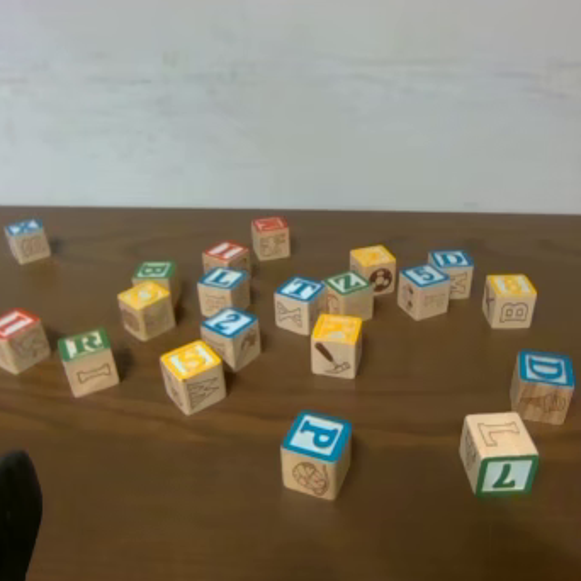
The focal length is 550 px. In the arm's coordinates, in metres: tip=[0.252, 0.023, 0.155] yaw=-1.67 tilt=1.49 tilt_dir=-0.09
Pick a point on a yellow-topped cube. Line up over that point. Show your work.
Yellow-topped cube: pixel (338, 328)
Going straight down, the gripper lands: below the picture
Gap right in the picture ≈ 0.013 m
Gap up in the picture ≈ 0.247 m
Picture right, in the arm's axes = (cos(yaw), sin(yaw)) = (cos(-1.67), sin(-1.67)) = (-0.099, -0.995)
Picture up, in the arm's axes = (-sin(yaw), cos(yaw)) = (0.995, -0.099)
Move = gap right · picture right + gap up · picture up = 0.013 · (-0.099, -0.995) + 0.247 · (0.995, -0.099) = (0.244, -0.037) m
New position = tip + move = (0.252, 0.023) + (0.244, -0.037) = (0.496, -0.014) m
Distance to move = √(0.244² + (-0.037)²) = 0.247 m
Already lined up (within 0.02 m)? 0.247 ≥ 0.02, so no
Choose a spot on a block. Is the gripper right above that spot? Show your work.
Block: pixel (316, 447)
Going straight down, the gripper lands: below the picture
Gap right in the picture ≈ -0.002 m
Gap up in the picture ≈ 0.144 m
Picture right, in the arm's axes = (cos(yaw), sin(yaw)) = (cos(-1.67), sin(-1.67)) = (-0.099, -0.995)
Picture up, in the arm's axes = (-sin(yaw), cos(yaw)) = (0.995, -0.099)
Move = gap right · picture right + gap up · picture up = -0.002 · (-0.099, -0.995) + 0.144 · (0.995, -0.099) = (0.143, -0.012) m
New position = tip + move = (0.252, 0.023) + (0.143, -0.012) = (0.395, 0.011) m
Distance to move = √(0.143² + (-0.012)²) = 0.144 m
Lined up (within 0.02 m)? 0.144 ≥ 0.02, so no
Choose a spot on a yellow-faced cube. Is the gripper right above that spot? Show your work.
Yellow-faced cube: pixel (191, 362)
Going straight down, the gripper lands: below the picture
Gap right in the picture ≈ -0.081 m
Gap up in the picture ≈ 0.216 m
Picture right, in the arm's axes = (cos(yaw), sin(yaw)) = (cos(-1.67), sin(-1.67)) = (-0.099, -0.995)
Picture up, in the arm's axes = (-sin(yaw), cos(yaw)) = (0.995, -0.099)
Move = gap right · picture right + gap up · picture up = -0.081 · (-0.099, -0.995) + 0.216 · (0.995, -0.099) = (0.223, 0.059) m
New position = tip + move = (0.252, 0.023) + (0.223, 0.059) = (0.475, 0.082) m
Distance to move = √(0.223² + 0.059²) = 0.231 m
Lined up (within 0.02 m)? 0.231 ≥ 0.02, so no
